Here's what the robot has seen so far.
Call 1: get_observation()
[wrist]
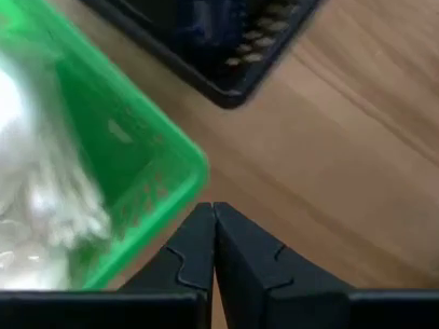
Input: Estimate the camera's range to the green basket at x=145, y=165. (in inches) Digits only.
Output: 5.6
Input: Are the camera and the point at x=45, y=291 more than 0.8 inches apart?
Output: yes
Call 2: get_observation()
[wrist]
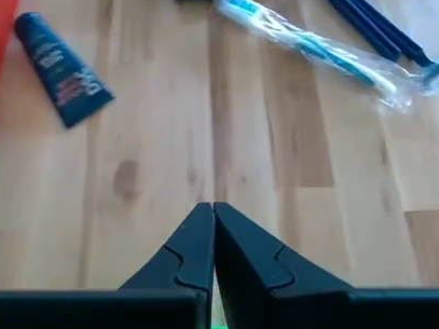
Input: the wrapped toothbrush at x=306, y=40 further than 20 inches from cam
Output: no
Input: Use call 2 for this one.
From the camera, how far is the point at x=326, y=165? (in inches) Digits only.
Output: 10.5
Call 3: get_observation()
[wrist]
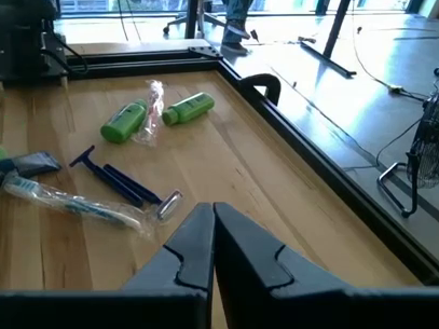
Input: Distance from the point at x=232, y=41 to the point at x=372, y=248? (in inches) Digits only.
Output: 122.3
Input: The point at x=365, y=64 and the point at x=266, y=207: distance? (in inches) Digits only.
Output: 131.6
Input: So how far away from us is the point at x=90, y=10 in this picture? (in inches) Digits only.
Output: 135.3
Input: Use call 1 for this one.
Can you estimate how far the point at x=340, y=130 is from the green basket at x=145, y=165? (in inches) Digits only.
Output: 3.8
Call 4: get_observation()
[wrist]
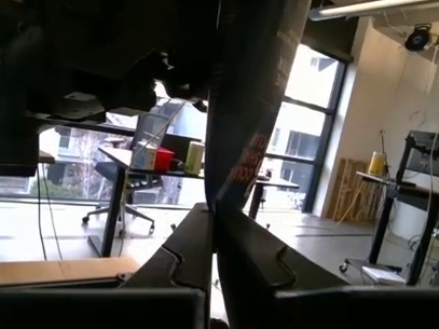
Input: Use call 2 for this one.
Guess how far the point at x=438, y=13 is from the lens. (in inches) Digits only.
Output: 12.8
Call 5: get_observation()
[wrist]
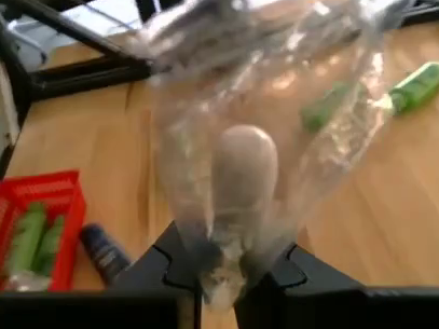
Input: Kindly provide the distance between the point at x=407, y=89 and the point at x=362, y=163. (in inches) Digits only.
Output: 4.9
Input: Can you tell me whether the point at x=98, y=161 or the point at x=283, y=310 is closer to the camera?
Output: point at x=283, y=310
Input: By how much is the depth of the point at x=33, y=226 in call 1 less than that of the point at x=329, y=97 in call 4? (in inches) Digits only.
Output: 200.5
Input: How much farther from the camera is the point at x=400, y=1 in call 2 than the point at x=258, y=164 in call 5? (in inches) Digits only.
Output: 10.4
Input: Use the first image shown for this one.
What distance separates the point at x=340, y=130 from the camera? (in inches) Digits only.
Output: 6.8
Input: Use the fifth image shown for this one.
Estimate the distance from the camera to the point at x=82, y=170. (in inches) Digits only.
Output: 19.1
